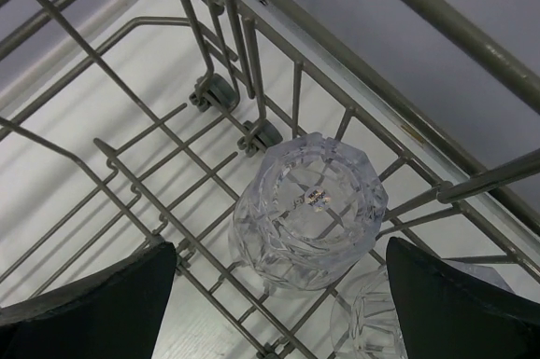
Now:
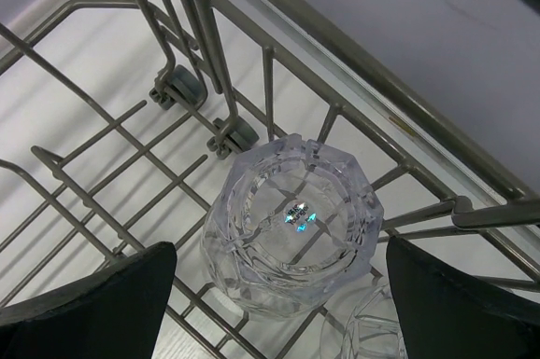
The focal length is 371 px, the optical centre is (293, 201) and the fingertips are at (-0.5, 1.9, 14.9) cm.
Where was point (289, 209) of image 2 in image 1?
[309, 193]
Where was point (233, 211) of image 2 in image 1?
[263, 193]
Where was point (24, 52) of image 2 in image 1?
[95, 60]
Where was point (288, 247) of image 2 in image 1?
[307, 224]
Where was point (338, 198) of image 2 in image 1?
[351, 190]
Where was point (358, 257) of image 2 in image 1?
[365, 236]
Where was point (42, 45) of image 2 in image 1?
[107, 54]
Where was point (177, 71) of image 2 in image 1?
[214, 78]
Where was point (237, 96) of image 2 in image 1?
[267, 101]
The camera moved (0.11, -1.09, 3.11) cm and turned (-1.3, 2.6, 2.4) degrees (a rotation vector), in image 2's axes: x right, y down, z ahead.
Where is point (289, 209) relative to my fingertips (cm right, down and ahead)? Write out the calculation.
Match in image 1: (309, 193)
Lens distortion: small
With the camera's turn undone = (309, 193) rotated by (1.3, -2.6, -2.4) degrees = (292, 184)
Shift in y = 184 − 209 = -25 px
Pixels from centre = 184 − 201 = -17 px
Depth = (focal length × move down − pixels from centre × move ahead) / shift = (371 × (-1.09) − (-17) × 3.11) / (-25) = (-404.39 − (-52.87)) / (-25) = -351.52 / (-25) = 14.1 cm
Right of the camera = (x − centre x) × depth / focal length = (289 − 293) × 14.1 / 371 = -0.2 cm
Down from the camera = (y − centre y) × depth / focal length = (209 − 201) × 14.1 / 371 = 0.3 cm
Offset = (right, down, depth) − fingertips = (-0.2, 0.3, 14.1) − (-0.5, 1.9, 14.9) = (0.3, -1.6, -0.8) cm
Between the fingers? maybe
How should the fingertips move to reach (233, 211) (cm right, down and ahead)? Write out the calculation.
Match in image 1: (263, 193)
Lens distortion: small
With the camera's turn undone = (263, 193) rotated by (1.3, -2.6, -2.4) degrees = (245, 186)
Shift in y = 186 − 211 = -25 px
Pixels from centre = 186 − 201 = -15 px
Depth = (focal length × move down − pixels from centre × move ahead) / shift = (371 × (-1.09) − (-15) × 3.11) / (-25) = (-404.39 − (-46.65)) / (-25) = -357.74 / (-25) = 14.3 cm
Right of the camera = (x − centre x) × depth / focal length = (233 − 293) × 14.3 / 371 = -2.3 cm
Down from the camera = (y − centre y) × depth / focal length = (211 − 201) × 14.3 / 371 = 0.4 cm
Offset = (right, down, depth) − fingertips = (-2.3, 0.4, 14.3) − (-0.5, 1.9, 14.9) = (-1.8, -1.5, -0.6) cm
Between the fingers? maybe
